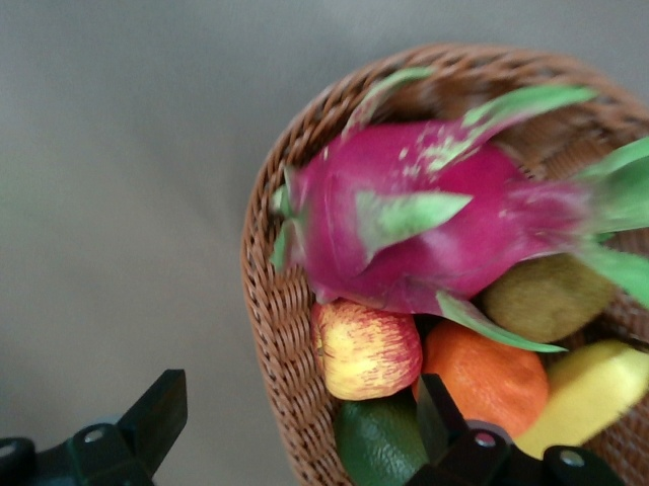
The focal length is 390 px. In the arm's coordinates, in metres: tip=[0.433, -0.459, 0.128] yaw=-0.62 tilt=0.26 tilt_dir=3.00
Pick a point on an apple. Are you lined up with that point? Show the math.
Apple: pixel (368, 348)
Spot straight below the gripper: (332, 338)
Gap right in the image ≈ 0.020 m
Gap up in the image ≈ -0.004 m
Image right, in the arm's axes = (cos(yaw), sin(yaw)) = (cos(-0.62), sin(-0.62)) = (0.814, -0.581)
Image up, in the arm's axes = (-sin(yaw), cos(yaw)) = (0.581, 0.814)
Move = gap right × image right + gap up × image up = 0.020 × (0.814, -0.581) + (-0.004) × (0.581, 0.814) = (0.014, -0.015) m
Goal = tip + move = (0.433, -0.459) + (0.014, -0.015) = (0.447, -0.474) m
Distance to move = √(0.014² + (-0.015)²) = 0.021 m
Lined up (within 0.02 m)? 0.021 ≥ 0.02, so no
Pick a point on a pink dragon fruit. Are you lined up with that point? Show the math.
Pink dragon fruit: pixel (407, 215)
Spot straight below the gripper: (332, 338)
Gap right in the image ≈ 0.041 m
Gap up in the image ≈ 0.076 m
Image right, in the arm's axes = (cos(yaw), sin(yaw)) = (cos(-0.62), sin(-0.62)) = (0.814, -0.581)
Image up, in the arm's axes = (-sin(yaw), cos(yaw)) = (0.581, 0.814)
Move = gap right × image right + gap up × image up = 0.041 × (0.814, -0.581) + 0.076 × (0.581, 0.814) = (0.078, 0.038) m
Goal = tip + move = (0.433, -0.459) + (0.078, 0.038) = (0.511, -0.421) m
Distance to move = √(0.078² + 0.038²) = 0.087 m
Lined up (within 0.02 m)? 0.087 ≥ 0.02, so no
